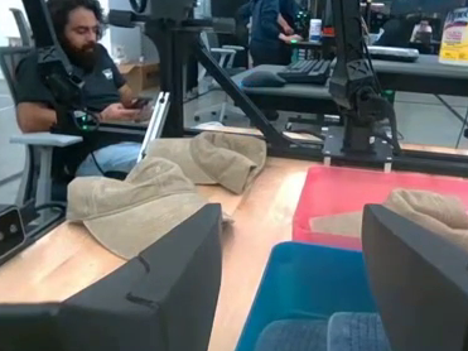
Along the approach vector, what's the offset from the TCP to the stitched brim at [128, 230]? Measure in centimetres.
30.6 centimetres.

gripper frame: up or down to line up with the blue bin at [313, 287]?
Down.

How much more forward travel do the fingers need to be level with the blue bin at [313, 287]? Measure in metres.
0.203 metres.

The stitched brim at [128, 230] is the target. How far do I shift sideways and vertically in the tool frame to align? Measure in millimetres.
Left 160 millimetres, down 192 millimetres.

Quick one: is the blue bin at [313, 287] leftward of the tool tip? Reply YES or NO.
NO.

